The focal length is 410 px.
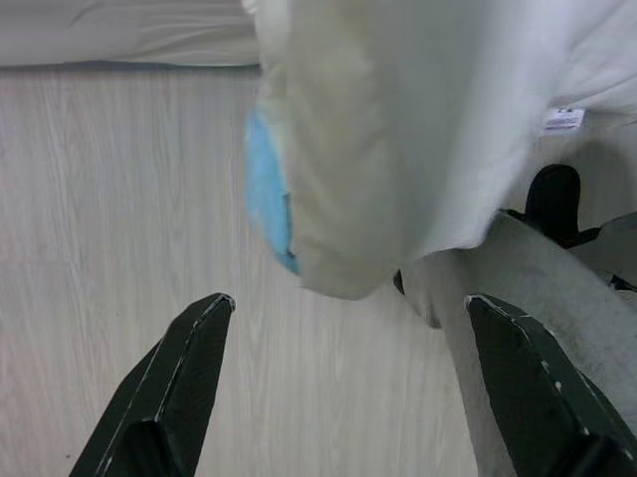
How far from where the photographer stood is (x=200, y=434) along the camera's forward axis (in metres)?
0.085

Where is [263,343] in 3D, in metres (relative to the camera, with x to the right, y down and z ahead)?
(-0.099, 0.182, 0.710)

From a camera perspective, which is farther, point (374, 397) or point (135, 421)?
point (374, 397)

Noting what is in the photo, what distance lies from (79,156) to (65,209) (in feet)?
0.314

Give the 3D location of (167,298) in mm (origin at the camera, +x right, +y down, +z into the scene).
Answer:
(-265, 103, 706)

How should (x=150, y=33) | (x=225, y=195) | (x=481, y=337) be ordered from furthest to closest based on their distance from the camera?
(x=225, y=195) → (x=150, y=33) → (x=481, y=337)

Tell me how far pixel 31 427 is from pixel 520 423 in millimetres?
992

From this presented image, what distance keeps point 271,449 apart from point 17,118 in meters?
0.717

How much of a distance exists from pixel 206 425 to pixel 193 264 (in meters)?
0.625

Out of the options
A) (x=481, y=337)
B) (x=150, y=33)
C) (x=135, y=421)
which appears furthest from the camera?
(x=150, y=33)

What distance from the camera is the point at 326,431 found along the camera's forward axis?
0.749 m

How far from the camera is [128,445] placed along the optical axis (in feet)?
0.216

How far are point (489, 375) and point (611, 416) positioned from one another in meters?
0.033

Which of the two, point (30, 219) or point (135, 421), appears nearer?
point (135, 421)

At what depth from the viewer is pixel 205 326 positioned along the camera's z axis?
9.0 cm

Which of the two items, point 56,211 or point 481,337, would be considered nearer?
point 481,337

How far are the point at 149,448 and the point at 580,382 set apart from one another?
0.079 metres

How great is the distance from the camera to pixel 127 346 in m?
0.737

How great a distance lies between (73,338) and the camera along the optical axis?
738 millimetres

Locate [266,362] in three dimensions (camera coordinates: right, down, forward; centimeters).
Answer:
(-9.5, 21.8, 71.9)

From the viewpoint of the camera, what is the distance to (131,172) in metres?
0.654

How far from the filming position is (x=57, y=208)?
679 mm

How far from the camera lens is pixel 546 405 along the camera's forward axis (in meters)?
0.075
